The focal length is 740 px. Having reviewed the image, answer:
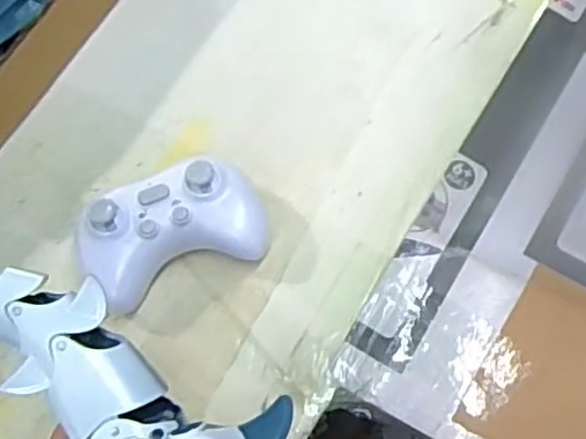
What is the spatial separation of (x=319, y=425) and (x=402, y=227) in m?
0.133

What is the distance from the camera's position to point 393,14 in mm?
538

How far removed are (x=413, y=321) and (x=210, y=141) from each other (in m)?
0.179

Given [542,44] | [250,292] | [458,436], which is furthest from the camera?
[542,44]

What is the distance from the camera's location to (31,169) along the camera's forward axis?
20.30 inches

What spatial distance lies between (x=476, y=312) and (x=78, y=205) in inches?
10.43

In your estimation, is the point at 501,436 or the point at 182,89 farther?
the point at 182,89

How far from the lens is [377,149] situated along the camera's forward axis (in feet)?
1.613

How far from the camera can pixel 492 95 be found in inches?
19.63

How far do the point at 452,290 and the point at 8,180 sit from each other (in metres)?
0.299

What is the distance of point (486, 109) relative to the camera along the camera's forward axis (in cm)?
49.4

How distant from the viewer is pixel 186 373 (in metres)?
0.441

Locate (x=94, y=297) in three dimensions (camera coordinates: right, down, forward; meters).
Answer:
(-0.087, 0.035, 0.334)

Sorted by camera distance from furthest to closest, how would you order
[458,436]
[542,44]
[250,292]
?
[542,44], [250,292], [458,436]

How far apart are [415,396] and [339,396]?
0.147ft

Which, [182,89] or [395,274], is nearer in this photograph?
[395,274]

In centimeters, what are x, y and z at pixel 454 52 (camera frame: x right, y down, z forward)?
(11.1, -11.2, 51.7)

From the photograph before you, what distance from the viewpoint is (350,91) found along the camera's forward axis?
51.6 cm

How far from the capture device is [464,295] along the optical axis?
1.456 ft

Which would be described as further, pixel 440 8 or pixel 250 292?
pixel 440 8

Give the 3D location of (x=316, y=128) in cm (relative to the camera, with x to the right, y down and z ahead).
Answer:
(1.6, -5.9, 50.6)

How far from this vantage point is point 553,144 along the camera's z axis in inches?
19.06

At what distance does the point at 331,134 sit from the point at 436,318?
0.471 ft
